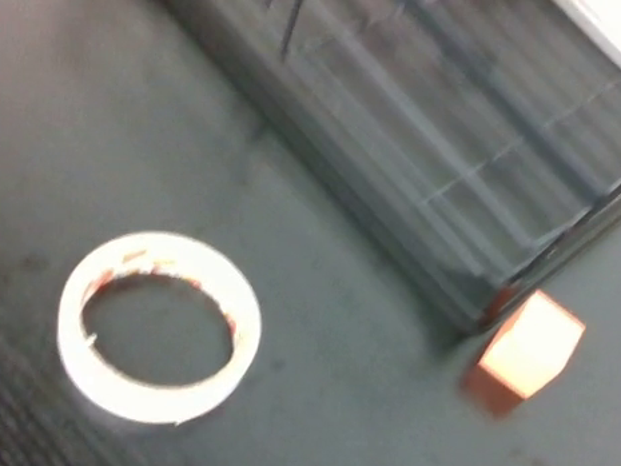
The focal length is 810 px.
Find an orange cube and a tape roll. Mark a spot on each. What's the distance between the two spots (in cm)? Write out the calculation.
Orange cube: at (532, 347), depth ≈ 45.3 cm
Tape roll: at (148, 253), depth ≈ 41.7 cm
Difference in the image plane ≈ 21.0 cm
Depth difference = 45.3 - 41.7 = 3.6 cm
Distance = √(difference in the image plane² + depth difference²) = √(21.0² + 3.6²) = 21.3 cm
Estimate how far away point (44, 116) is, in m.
0.443
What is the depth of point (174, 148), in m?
0.466
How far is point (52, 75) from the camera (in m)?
0.457
